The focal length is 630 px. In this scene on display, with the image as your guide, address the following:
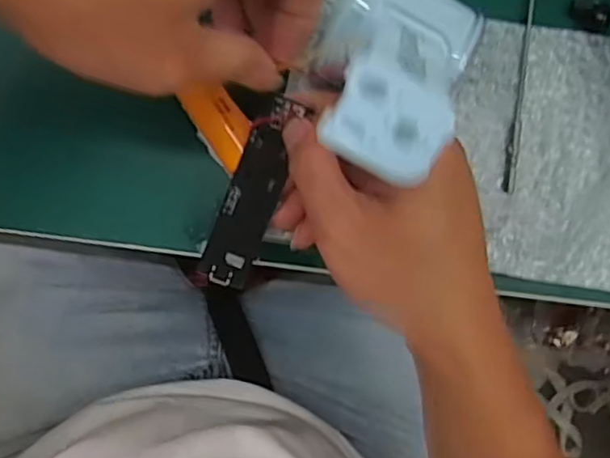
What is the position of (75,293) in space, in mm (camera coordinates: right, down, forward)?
(-166, 47, 456)

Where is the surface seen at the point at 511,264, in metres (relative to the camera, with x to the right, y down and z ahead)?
(0.103, 0.017, 0.313)

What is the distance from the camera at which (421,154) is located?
17.4 cm

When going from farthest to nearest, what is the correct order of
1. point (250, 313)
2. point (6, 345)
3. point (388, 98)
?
point (250, 313)
point (6, 345)
point (388, 98)

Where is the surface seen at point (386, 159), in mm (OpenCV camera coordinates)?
(23, -19, 177)

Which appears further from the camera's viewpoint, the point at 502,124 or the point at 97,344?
the point at 97,344

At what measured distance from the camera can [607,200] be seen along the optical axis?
1.036 ft

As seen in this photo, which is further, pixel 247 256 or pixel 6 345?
pixel 6 345

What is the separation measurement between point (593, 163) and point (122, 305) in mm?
330

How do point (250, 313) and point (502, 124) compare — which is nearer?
point (502, 124)

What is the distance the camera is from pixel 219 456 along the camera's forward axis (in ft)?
1.033

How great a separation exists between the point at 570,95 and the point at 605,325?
82.6 cm

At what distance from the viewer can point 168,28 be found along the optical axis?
17.8cm

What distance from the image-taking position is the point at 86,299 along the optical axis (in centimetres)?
45.7

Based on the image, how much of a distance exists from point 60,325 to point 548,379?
89.4 cm

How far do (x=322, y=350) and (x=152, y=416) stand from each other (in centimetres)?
14.2

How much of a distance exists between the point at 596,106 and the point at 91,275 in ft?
1.156

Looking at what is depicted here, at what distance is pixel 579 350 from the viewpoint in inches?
41.24

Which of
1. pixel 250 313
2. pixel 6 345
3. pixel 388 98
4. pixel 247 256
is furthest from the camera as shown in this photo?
pixel 250 313

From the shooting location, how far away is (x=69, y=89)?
1.088ft

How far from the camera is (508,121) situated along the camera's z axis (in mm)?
316

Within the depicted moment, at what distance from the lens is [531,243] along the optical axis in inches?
12.30

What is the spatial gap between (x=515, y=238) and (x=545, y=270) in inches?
0.91
